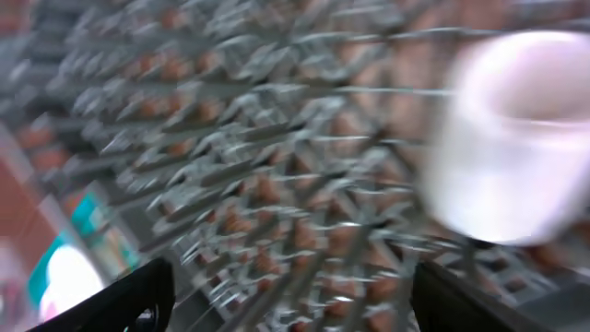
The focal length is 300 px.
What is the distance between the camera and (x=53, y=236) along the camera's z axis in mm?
505

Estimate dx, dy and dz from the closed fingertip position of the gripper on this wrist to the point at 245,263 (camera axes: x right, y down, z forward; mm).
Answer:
(-50, 71, 227)

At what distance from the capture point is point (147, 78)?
1.044 feet

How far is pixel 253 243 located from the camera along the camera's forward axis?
0.311 m

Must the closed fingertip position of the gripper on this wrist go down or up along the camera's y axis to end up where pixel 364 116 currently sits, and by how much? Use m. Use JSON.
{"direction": "up", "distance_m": 0.072}

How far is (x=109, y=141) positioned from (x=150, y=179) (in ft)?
0.279

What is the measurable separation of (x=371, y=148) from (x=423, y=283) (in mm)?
154

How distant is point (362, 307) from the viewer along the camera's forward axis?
26.7 cm

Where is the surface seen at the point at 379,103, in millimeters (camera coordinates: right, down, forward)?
(65, -46, 223)

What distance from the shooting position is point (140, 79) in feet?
1.056

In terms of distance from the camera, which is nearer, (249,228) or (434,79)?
(434,79)

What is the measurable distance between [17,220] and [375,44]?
2.253ft

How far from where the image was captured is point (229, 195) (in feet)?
1.002

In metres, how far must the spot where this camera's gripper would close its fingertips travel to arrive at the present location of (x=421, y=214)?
0.163

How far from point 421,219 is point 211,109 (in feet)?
0.702

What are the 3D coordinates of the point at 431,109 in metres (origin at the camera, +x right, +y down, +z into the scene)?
(0.098, -0.039, 0.209)

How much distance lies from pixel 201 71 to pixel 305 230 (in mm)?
182

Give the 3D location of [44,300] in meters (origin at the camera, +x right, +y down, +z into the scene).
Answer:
(-0.446, 0.244, 0.535)

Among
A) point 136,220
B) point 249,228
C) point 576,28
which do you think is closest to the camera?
point 576,28

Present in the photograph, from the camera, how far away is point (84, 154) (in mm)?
346

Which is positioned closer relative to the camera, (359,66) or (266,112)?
(359,66)

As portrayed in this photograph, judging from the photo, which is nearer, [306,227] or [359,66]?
[359,66]

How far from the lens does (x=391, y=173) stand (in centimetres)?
23.0

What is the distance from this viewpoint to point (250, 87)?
26.2 centimetres

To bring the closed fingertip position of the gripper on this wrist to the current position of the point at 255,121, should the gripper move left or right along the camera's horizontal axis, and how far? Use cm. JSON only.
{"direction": "left", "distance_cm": 3.3}

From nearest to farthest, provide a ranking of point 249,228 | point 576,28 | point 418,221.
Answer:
point 576,28
point 418,221
point 249,228

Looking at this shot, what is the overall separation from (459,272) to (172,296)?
0.208 meters
